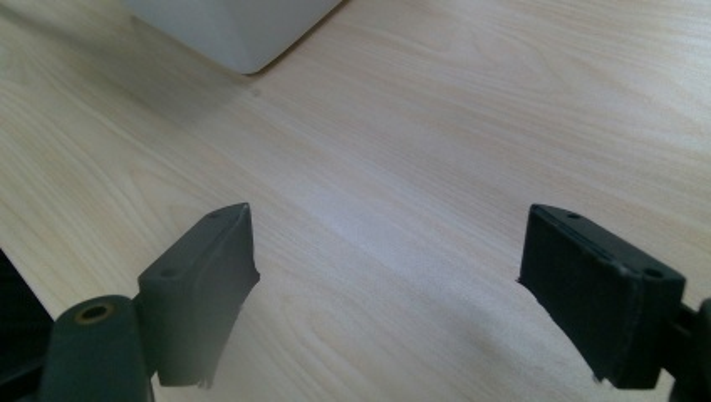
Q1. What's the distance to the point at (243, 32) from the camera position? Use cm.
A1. 19.4 centimeters

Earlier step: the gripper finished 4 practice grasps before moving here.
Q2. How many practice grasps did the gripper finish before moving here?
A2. The gripper finished 4 practice grasps.

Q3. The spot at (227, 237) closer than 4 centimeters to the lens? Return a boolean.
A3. false

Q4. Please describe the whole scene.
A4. The camera looks down at a pale surface with a wood-grain pattern. Two dark gripper fingers reach in from the lower left and lower right, with nothing between them. At the top left, the corner of a smooth, light-coloured object is partly in view.

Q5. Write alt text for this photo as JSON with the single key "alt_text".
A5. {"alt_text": "Open dark gripper fingers above a light wood-grain surface, with the corner of a pale object at the top left"}

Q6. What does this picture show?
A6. It shows an open gripper with two dark fingers over a light wood-grain surface, with part of a pale object at the top edge.

